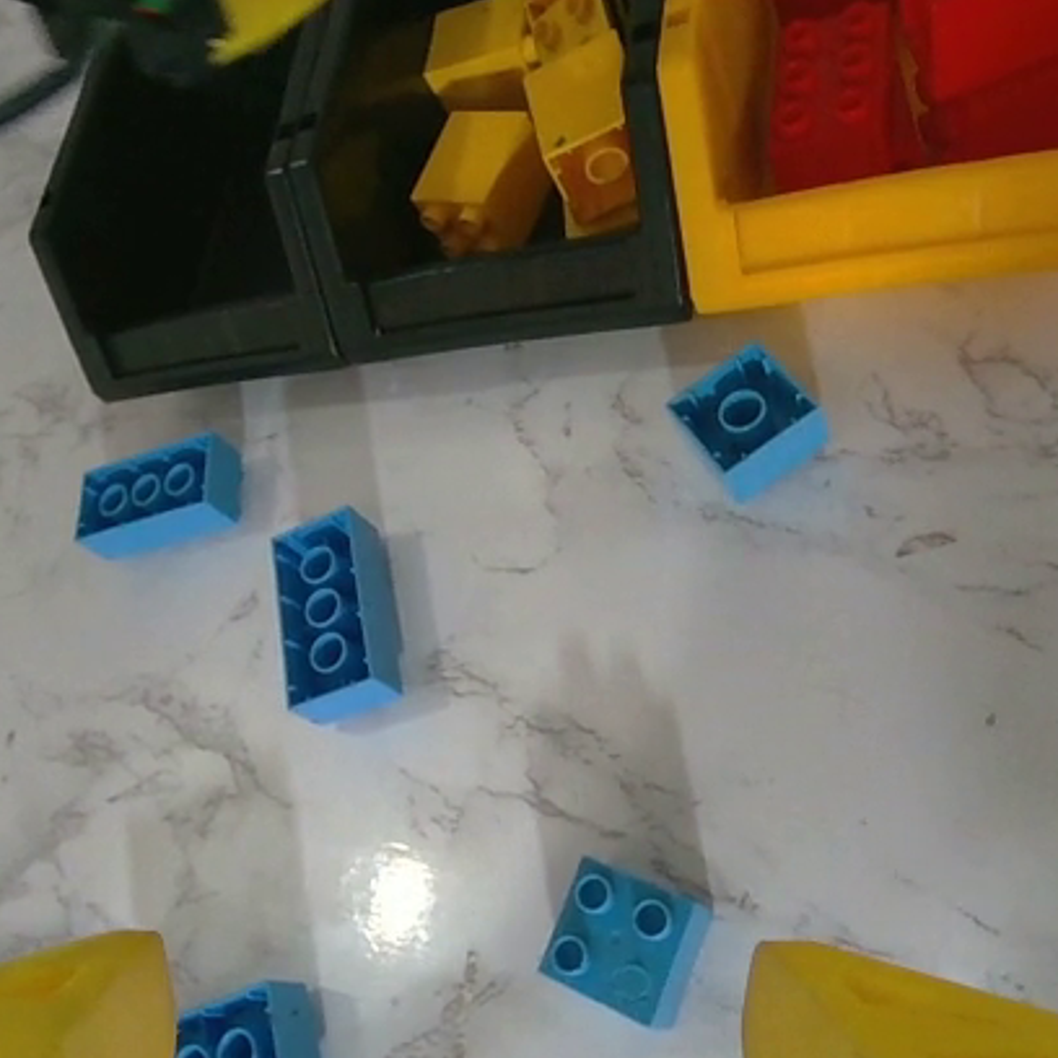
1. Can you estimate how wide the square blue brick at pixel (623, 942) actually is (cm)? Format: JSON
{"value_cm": 3.4}
